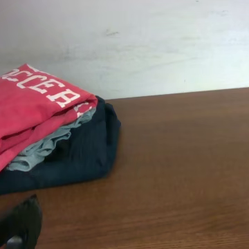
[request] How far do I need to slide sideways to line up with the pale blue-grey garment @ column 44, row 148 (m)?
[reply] 0.161 m to the left
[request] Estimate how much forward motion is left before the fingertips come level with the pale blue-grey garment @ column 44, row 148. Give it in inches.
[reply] 8.5 in
